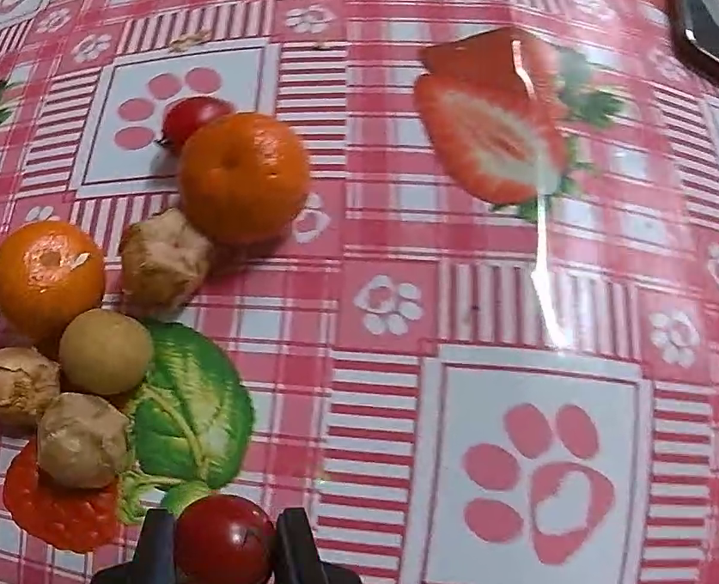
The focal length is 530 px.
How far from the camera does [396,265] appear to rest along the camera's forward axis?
163mm

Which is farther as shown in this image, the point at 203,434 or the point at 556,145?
the point at 556,145

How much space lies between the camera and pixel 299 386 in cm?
15.1

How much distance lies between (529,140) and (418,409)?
0.333ft

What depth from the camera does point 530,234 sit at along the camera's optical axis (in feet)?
0.538

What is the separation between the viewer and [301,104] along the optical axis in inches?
7.27

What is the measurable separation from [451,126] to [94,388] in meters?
0.145

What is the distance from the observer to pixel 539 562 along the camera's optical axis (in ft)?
0.434

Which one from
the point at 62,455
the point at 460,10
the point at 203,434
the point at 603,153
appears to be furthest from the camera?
the point at 460,10

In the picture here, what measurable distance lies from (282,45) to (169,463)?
0.162 metres

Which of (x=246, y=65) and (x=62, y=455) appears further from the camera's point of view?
(x=246, y=65)

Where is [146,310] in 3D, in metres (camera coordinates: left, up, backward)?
(0.068, -0.005, -0.160)

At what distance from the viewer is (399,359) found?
0.153 meters

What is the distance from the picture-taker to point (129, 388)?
0.142m

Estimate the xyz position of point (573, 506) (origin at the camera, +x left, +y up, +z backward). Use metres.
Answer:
(-0.066, -0.057, -0.137)

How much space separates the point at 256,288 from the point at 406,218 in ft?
0.172

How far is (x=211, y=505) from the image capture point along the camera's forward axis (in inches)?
4.24

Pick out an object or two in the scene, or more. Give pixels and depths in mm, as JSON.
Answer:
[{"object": "smooth tan fruit", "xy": [105, 351], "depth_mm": 134}, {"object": "cherry tomato", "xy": [225, 553], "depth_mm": 100}]
